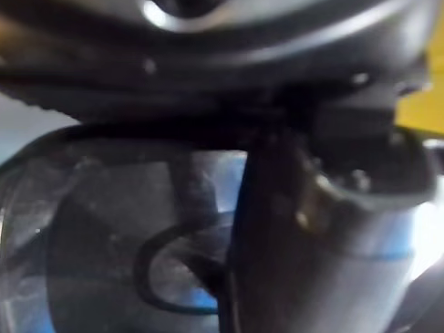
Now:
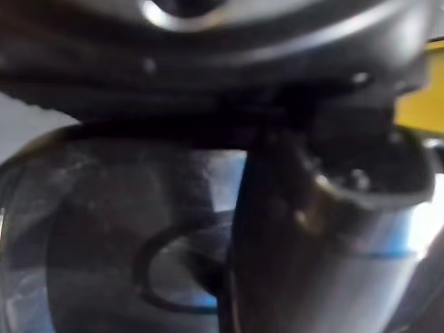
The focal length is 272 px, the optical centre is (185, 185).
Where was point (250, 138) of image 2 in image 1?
on the gripper
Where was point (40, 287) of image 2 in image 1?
moved
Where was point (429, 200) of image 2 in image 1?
on the gripper
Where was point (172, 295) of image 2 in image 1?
moved
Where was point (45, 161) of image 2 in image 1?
on the gripper
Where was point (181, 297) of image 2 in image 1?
moved
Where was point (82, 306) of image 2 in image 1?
moved
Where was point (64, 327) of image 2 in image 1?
moved
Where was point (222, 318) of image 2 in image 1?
on the gripper
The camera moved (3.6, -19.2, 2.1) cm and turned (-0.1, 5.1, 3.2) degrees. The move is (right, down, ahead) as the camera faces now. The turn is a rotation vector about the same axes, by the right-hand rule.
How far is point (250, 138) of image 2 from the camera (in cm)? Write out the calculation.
Match in image 1: it moves with the camera, so can't triangulate
Depth ≈ 6.5 cm
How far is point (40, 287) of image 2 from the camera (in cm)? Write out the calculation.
Match in image 1: it moved, so can't triangulate
Depth ≈ 9.3 cm
